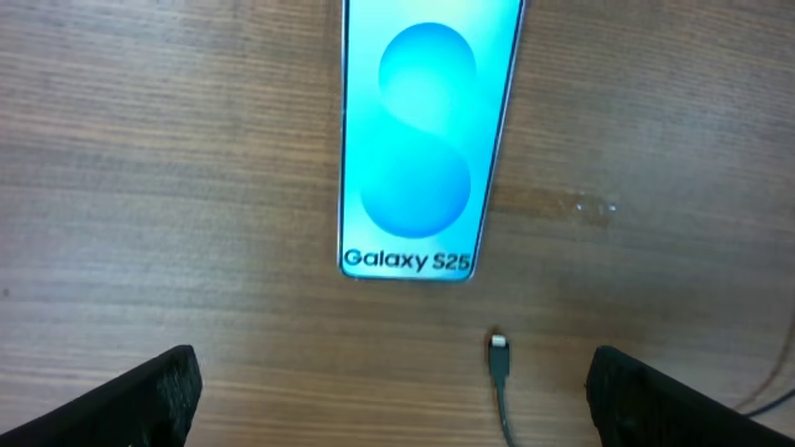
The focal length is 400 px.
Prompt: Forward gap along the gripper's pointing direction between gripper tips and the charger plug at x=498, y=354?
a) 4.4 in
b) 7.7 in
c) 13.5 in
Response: a)

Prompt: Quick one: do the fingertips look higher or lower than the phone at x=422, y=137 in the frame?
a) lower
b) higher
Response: a)

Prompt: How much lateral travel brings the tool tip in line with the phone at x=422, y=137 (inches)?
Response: right 0.4 in

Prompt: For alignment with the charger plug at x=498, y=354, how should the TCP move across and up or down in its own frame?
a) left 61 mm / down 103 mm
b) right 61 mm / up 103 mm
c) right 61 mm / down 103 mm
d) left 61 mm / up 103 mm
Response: c)

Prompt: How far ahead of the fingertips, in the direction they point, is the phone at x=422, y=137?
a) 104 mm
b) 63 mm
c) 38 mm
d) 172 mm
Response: a)

